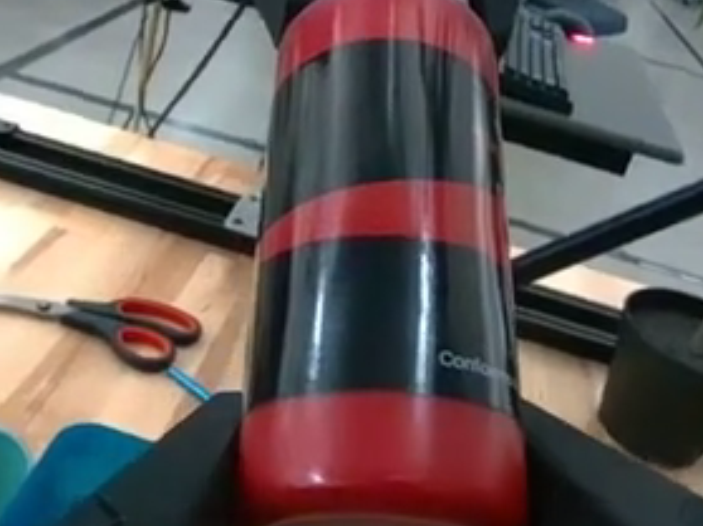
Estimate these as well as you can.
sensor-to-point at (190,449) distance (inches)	3.3
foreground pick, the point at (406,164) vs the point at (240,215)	point at (406,164)
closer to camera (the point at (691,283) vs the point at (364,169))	point at (364,169)
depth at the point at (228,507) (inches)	3.3
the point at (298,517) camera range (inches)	3.2
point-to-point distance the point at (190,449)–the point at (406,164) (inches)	1.6
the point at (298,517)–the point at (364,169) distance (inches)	1.6
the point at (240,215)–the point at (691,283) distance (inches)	99.9
